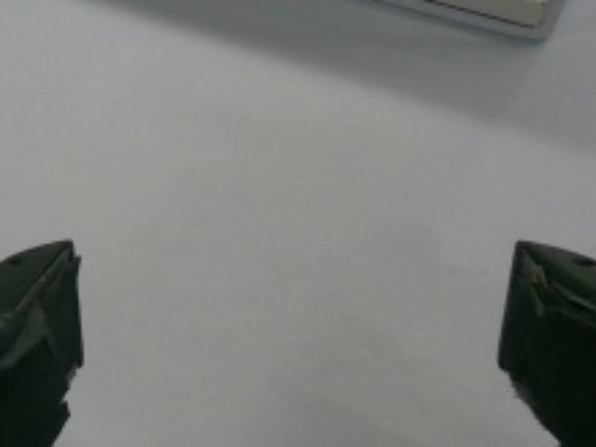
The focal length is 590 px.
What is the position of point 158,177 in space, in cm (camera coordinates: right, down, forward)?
(-4.8, -1.6, 19.7)

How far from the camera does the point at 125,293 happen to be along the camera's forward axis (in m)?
0.17

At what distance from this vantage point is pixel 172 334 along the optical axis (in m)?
0.17

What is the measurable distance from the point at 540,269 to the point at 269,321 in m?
0.09

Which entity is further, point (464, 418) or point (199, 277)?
point (199, 277)

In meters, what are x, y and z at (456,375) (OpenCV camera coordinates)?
(0.041, 0.040, 0.159)

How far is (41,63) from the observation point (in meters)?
0.23

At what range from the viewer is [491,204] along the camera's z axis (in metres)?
0.19

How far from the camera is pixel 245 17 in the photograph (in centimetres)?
23.9

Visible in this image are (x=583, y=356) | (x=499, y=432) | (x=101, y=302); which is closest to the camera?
(x=583, y=356)

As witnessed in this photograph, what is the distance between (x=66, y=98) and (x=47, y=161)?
30 millimetres

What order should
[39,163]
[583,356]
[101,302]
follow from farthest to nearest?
[39,163] → [101,302] → [583,356]

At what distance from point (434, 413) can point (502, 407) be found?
1.7 centimetres

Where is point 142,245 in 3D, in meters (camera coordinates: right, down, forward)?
(-0.050, 0.007, 0.183)

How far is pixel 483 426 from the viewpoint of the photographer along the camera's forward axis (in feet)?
0.50

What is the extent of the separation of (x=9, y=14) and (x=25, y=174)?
92 millimetres

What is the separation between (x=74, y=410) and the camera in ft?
0.51

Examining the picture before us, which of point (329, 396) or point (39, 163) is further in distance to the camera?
point (39, 163)

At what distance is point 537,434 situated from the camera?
15.1 cm

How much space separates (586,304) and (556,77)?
15.7 cm

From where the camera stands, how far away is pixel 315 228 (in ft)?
0.60

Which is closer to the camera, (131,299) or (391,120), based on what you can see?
(131,299)
